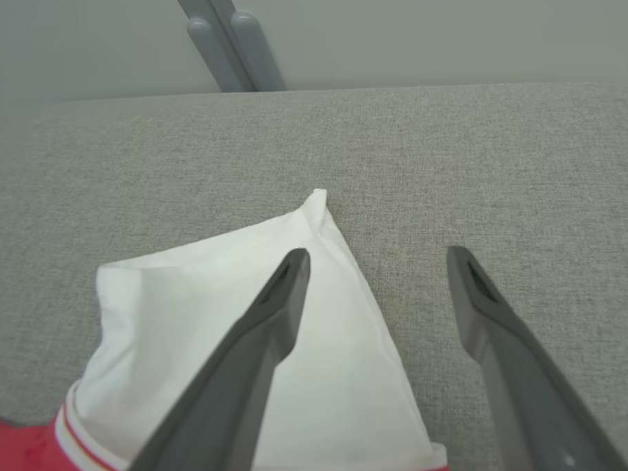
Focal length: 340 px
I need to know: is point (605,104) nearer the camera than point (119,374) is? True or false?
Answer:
False.
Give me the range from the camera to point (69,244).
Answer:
0.202 metres.
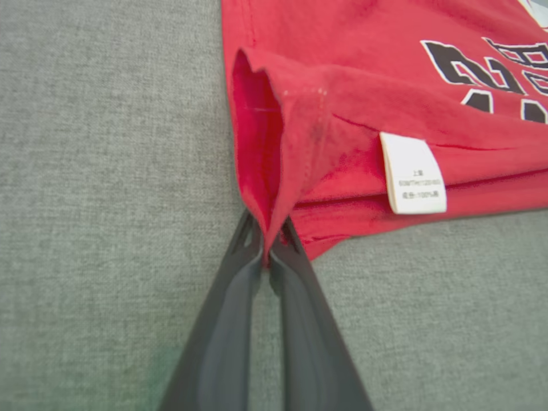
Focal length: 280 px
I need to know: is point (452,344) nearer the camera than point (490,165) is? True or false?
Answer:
True.
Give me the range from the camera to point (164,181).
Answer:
0.097 metres.
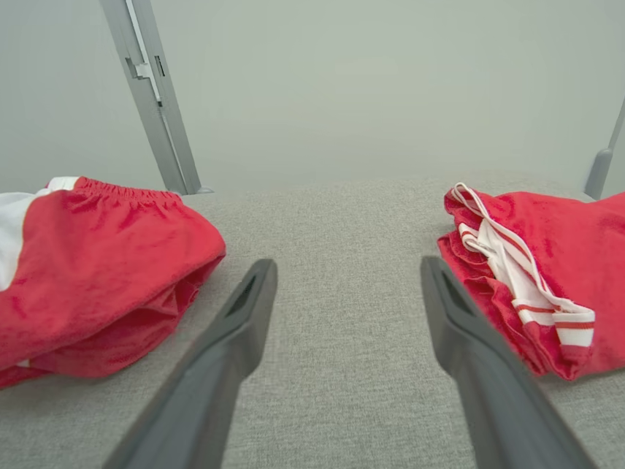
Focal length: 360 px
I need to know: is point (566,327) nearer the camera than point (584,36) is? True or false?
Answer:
True.
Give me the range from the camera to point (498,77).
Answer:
0.713 metres.
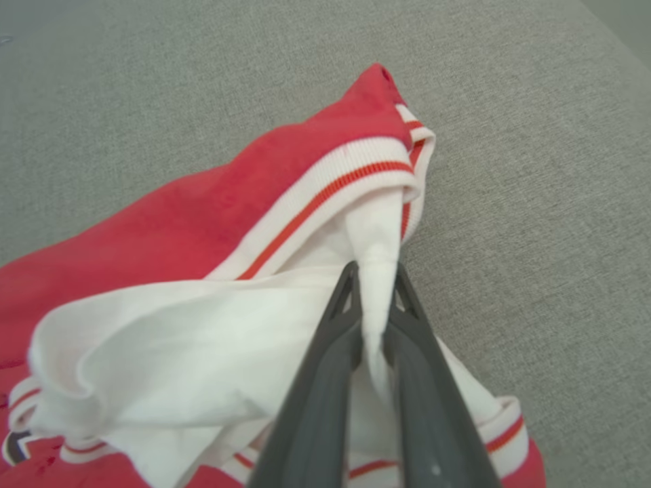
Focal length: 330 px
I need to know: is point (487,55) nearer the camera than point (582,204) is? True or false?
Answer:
False.
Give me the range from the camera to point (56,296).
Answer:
0.161 metres.
